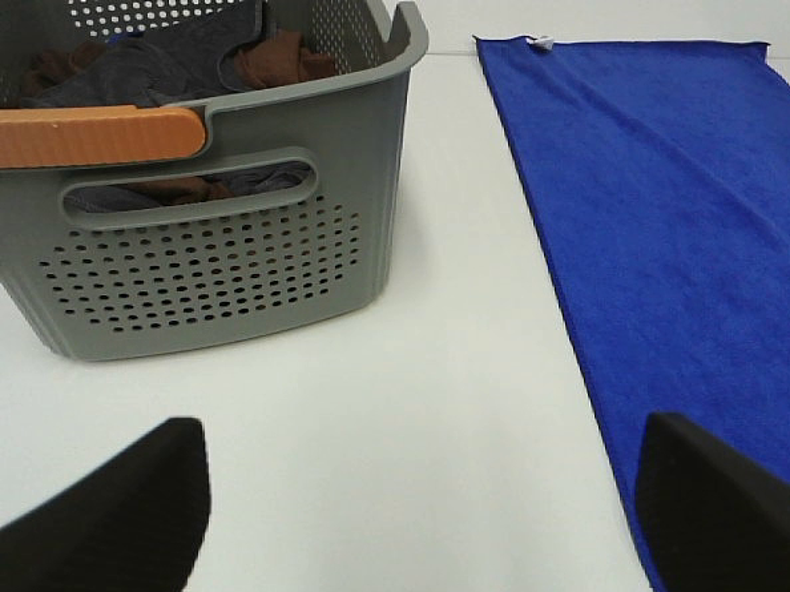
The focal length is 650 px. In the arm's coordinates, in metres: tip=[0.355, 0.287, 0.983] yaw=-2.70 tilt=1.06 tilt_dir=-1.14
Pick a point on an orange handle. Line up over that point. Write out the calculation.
Orange handle: pixel (100, 135)
Going straight down, the gripper lands: below the image
Gap right in the image ≈ -0.132 m
Gap up in the image ≈ 0.175 m
Image right, in the arm's axes = (cos(yaw), sin(yaw)) = (cos(-2.70), sin(-2.70)) = (-0.904, -0.427)
Image up, in the arm's axes = (-sin(yaw), cos(yaw)) = (0.427, -0.904)
Move = gap right × image right + gap up × image up = -0.132 × (-0.904, -0.427) + 0.175 × (0.427, -0.904) = (0.194, -0.102) m
New position = tip + move = (0.355, 0.287) + (0.194, -0.102) = (0.549, 0.185) m
Length of the move = √(0.194² + (-0.102)²) = 0.219 m
Lined up to begin with (within 0.02 m)? 0.219 ≥ 0.02, so no
